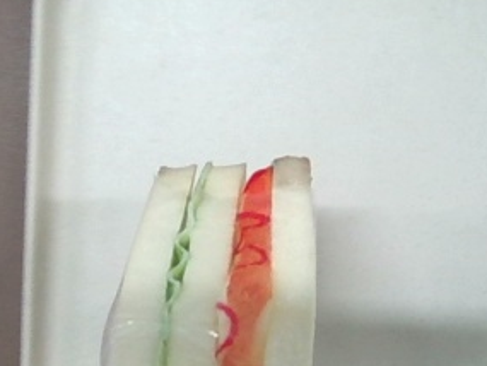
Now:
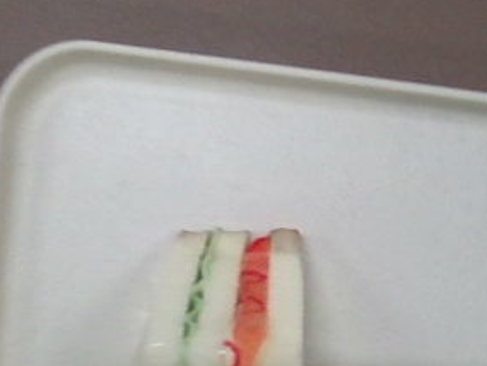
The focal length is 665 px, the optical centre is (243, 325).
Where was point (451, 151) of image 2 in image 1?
[485, 14]
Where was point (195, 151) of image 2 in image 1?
[233, 26]
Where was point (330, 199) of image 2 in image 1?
[366, 68]
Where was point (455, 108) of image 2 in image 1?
out of view
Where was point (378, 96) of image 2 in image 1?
out of view
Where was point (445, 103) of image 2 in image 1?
out of view
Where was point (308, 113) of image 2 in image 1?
out of view
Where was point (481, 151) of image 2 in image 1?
out of view
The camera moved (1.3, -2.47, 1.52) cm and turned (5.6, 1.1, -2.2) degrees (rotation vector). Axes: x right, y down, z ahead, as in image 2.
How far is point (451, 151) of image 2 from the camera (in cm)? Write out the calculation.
Match in image 1: (485, 14)
Lens distortion: small
With the camera's turn undone = (485, 14) rotated by (-5.6, -1.1, 2.2) degrees = (472, 100)
Disparity in y = 100 - 151 = -51 px
Pixels from centre = 100 - 325 = -225 px
Depth = (focal length × move down - pixels from centre × move ahead) / disparity = (665 × (-2.47) - (-225) × 1.52) / (-51) = (-1642.55 - (-342)) / (-51) = -1300.55 / (-51) = 25.5 cm
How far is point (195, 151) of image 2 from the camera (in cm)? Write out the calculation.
Match in image 1: (233, 26)
Lens distortion: small
With the camera's turn undone = (233, 26) rotated by (-5.6, -1.1, 2.2) degrees = (231, 101)
Disparity in y = 101 - 151 = -50 px
Pixels from centre = 101 - 325 = -224 px
Depth = (focal length × move down - pixels from centre × move ahead) / disparity = (665 × (-2.47) - (-224) × 1.52) / (-50) = (-1642.55 - (-340.48)) / (-50) = -1302.07 / (-50) = 26.0 cm
